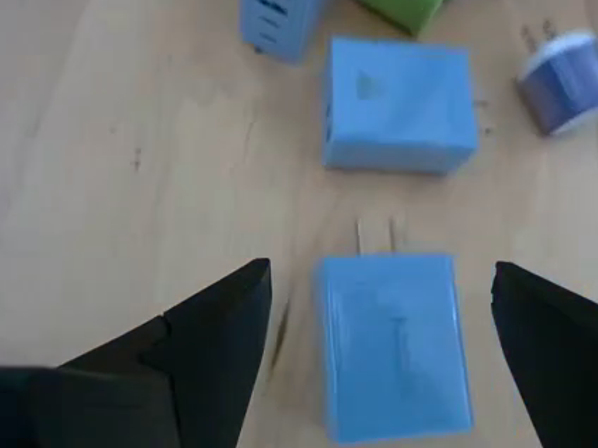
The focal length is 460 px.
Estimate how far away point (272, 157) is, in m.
0.181
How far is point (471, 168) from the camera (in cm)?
19.8
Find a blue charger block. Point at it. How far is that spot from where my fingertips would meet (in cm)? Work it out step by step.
Where the fingertips would meet: at (379, 280), depth ≈ 11.0 cm
Blue charger block: at (394, 350), depth ≈ 14.0 cm
Forward = object depth − fingertip depth = 14.0 − 11.0 = 3.0 cm
Right of the fingertips ≈ 0.7 cm
Down from the fingertips ≈ 2.7 cm
Distance = √(forward² + right² + down²) = √(3.0² + 0.7² + 2.7²) = 4.1 cm
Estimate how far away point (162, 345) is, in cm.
6.4
